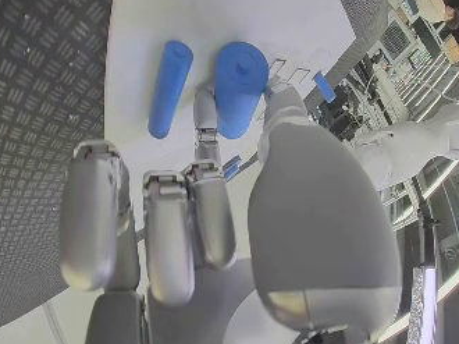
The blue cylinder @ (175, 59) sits 7.7 cm from the camera.
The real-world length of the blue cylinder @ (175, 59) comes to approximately 4.9 cm.
